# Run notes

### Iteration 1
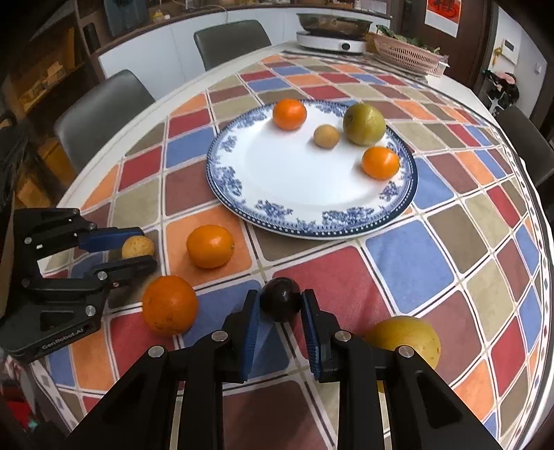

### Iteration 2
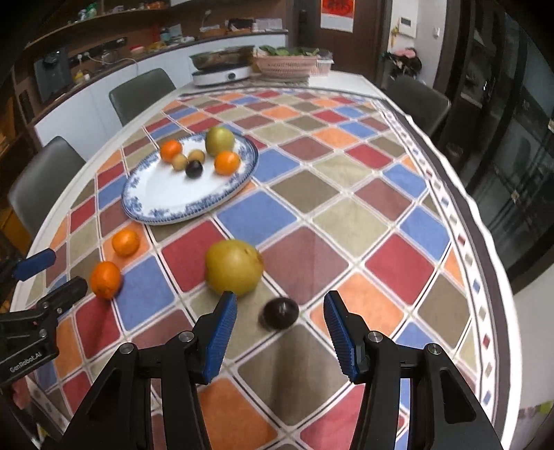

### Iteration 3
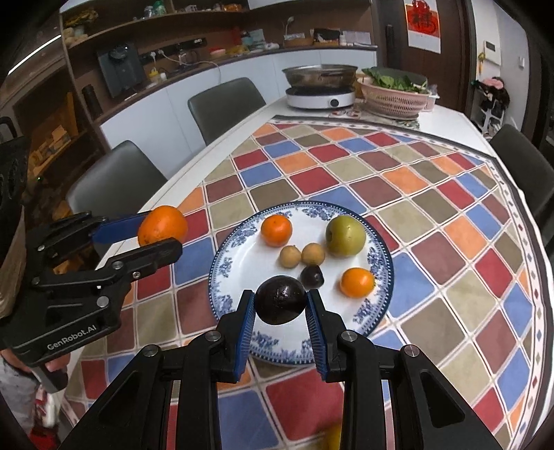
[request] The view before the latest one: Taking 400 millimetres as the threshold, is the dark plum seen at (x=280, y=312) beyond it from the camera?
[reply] No
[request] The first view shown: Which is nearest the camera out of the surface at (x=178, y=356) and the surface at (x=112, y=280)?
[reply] The surface at (x=178, y=356)

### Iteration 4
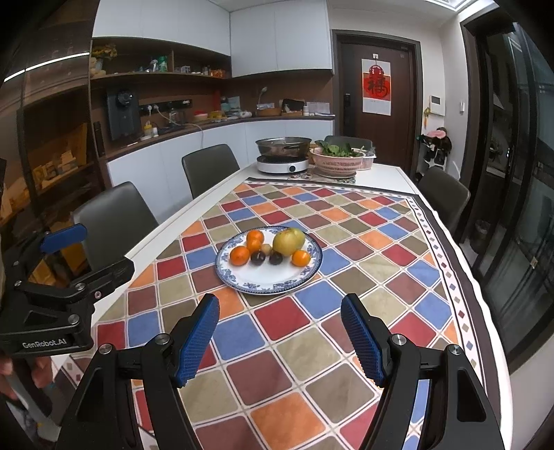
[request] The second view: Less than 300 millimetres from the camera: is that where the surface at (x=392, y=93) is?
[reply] No
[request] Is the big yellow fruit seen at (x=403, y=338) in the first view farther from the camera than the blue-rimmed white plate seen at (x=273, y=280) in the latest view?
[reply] No
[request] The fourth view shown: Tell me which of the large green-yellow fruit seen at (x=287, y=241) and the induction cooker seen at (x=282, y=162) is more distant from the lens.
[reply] The induction cooker
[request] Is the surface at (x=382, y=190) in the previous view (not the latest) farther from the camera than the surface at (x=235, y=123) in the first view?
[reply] Yes
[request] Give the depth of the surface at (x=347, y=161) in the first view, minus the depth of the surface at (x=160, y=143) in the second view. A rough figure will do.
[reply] -163 millimetres
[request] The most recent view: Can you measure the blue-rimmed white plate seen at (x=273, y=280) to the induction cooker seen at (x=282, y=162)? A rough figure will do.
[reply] Approx. 649 millimetres
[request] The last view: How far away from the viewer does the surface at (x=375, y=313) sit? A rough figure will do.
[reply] Approx. 312 millimetres
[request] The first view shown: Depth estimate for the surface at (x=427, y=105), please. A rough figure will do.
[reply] Approx. 296 millimetres
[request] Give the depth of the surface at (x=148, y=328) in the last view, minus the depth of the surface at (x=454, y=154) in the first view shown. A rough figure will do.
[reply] 76 millimetres
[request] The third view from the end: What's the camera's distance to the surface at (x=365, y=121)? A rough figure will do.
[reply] Approx. 412 millimetres
